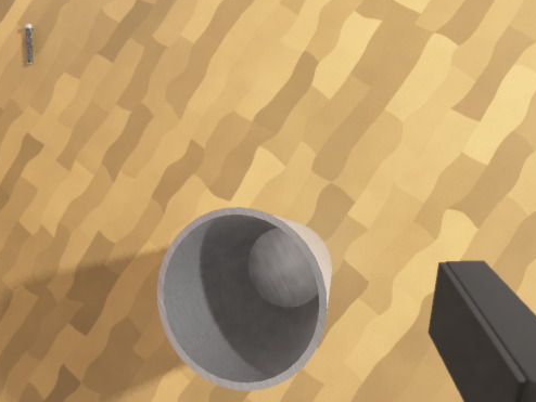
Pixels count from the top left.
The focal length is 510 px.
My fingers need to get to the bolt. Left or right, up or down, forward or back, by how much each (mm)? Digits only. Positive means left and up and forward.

132, 10, 270

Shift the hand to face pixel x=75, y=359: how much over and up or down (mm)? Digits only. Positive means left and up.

91, -175

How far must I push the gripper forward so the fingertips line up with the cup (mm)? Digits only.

136

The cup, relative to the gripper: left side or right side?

right

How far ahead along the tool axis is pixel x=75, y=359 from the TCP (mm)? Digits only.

167

